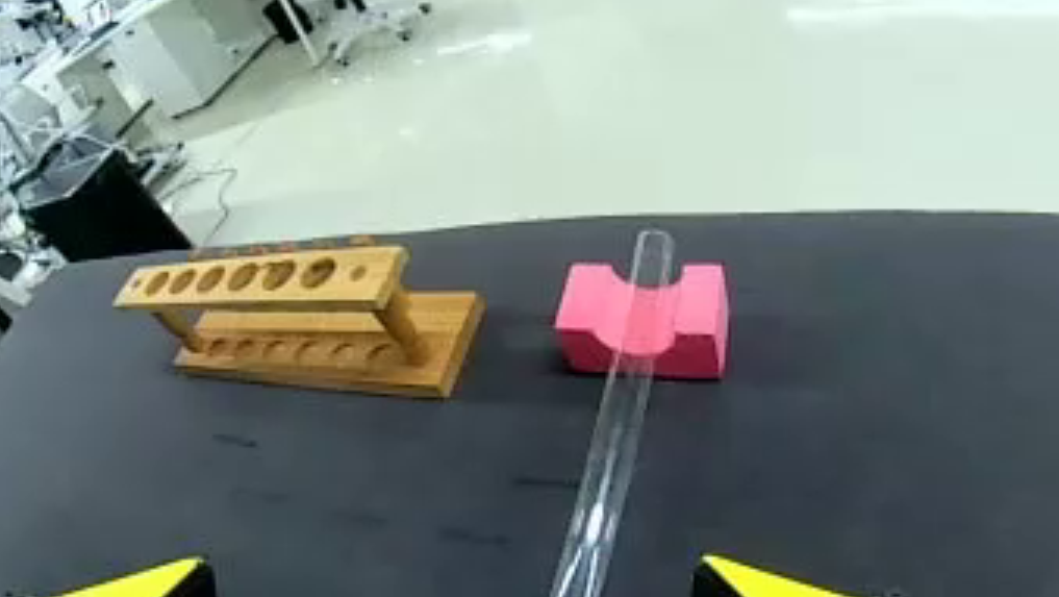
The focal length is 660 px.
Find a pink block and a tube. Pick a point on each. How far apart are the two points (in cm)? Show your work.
Pink block: pixel (682, 326), depth ≈ 28.9 cm
Tube: pixel (626, 392), depth ≈ 31.3 cm
Gap in the image plane ≈ 3.8 cm
Depth gap = 31.3 - 28.9 = 2.4 cm
Total distance = √(gap in the image plane² + depth gap²) = √(3.8² + 2.4²) = 4.5 cm
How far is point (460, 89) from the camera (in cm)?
241.7
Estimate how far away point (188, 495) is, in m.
0.391
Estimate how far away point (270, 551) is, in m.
0.339
